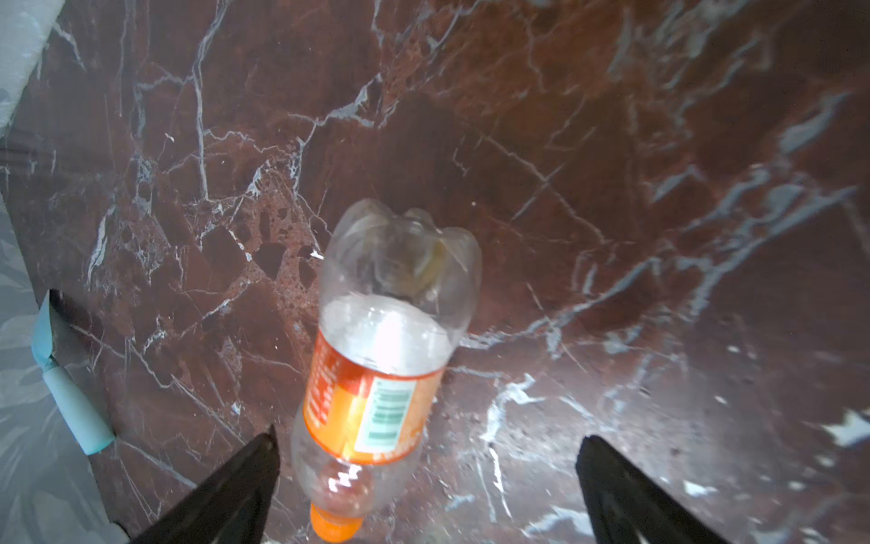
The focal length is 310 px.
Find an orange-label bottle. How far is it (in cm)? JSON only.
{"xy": [367, 409], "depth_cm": 11.1}
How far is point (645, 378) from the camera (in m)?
0.121
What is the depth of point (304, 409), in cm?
13.1
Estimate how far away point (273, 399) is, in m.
0.224
